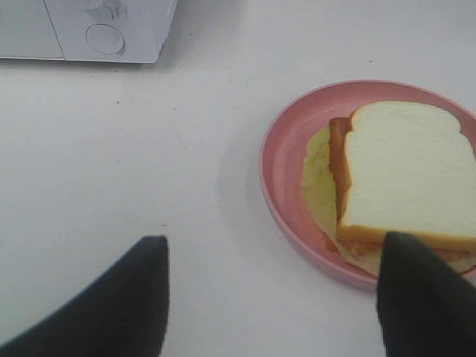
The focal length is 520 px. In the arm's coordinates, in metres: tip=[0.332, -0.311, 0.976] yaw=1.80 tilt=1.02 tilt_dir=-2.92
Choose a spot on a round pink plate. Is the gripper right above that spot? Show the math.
Round pink plate: pixel (283, 180)
Spot straight below the gripper: below the picture
Error right in the picture: about 0.019 m
Error up in the picture: about 0.182 m
Picture right, in the arm's axes = (cos(yaw), sin(yaw)) = (cos(1.80), sin(1.80)) = (-0.227, 0.974)
Picture up, in the arm's axes = (-sin(yaw), cos(yaw)) = (-0.974, -0.227)
Move = error right * picture right + error up * picture up = 0.019 * (-0.227, 0.974) + 0.182 * (-0.974, -0.227) = (-0.182, -0.023) m
New position = tip + move = (0.332, -0.311) + (-0.182, -0.023) = (0.150, -0.334) m
Length of the move = sqrt((-0.182)^2 + (-0.023)^2) = 0.183 m
Lined up (within 0.02 m)? 0.183 >= 0.02, so no
